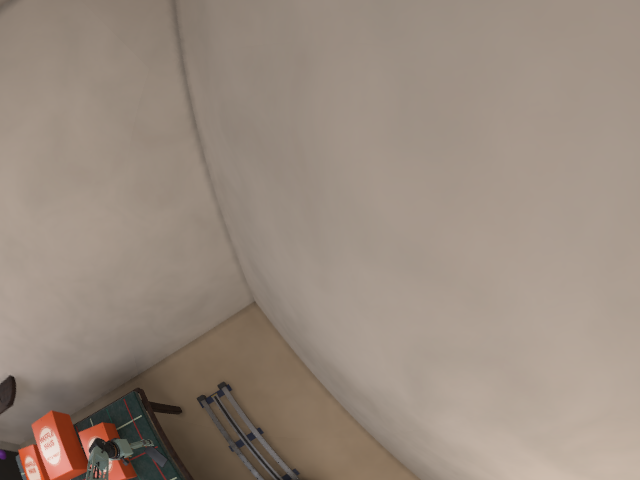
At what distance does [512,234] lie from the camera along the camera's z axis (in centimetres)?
20.1

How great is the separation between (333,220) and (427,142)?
0.255m

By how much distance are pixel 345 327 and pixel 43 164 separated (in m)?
1.282

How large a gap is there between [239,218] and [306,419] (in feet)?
5.387

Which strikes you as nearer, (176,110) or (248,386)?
(176,110)

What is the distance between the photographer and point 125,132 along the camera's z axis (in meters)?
0.739

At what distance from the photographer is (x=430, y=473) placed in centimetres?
93.6

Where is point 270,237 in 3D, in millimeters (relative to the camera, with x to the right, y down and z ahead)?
(-166, -8, 836)

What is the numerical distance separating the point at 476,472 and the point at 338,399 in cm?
132.3

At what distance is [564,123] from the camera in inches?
4.46

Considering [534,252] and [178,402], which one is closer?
[534,252]

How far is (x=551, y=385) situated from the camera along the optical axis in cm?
20.2

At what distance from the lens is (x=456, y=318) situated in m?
0.321

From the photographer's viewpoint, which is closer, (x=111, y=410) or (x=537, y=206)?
(x=537, y=206)

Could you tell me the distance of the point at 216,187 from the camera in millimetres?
1184

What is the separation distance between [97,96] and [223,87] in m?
0.575

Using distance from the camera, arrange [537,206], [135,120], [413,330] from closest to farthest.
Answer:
[537,206] → [413,330] → [135,120]

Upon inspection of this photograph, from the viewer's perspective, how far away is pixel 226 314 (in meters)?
2.116

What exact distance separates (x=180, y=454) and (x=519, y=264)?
2.476 m

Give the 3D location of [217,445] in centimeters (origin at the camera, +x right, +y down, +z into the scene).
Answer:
(-82.1, 164.7, 143.5)

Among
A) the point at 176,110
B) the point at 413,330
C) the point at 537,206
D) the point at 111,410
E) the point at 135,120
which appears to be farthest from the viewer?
the point at 111,410

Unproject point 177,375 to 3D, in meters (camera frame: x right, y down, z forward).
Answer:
(-1.264, 1.202, 1.771)

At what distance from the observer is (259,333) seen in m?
2.106
